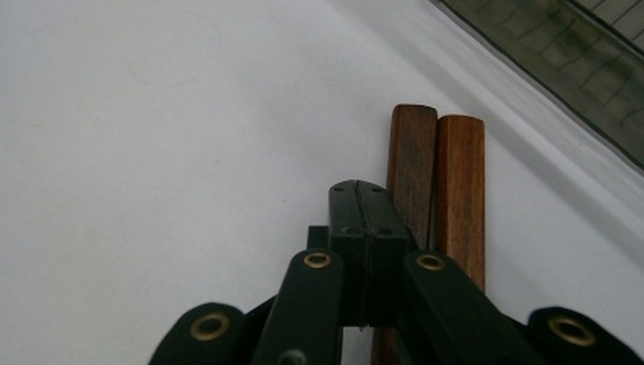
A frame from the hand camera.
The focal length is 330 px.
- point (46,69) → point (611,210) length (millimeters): 222
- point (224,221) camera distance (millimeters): 112
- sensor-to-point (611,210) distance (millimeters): 116
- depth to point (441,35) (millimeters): 140
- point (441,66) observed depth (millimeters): 135
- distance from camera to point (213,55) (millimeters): 135
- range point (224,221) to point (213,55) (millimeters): 70
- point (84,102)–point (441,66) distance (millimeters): 143
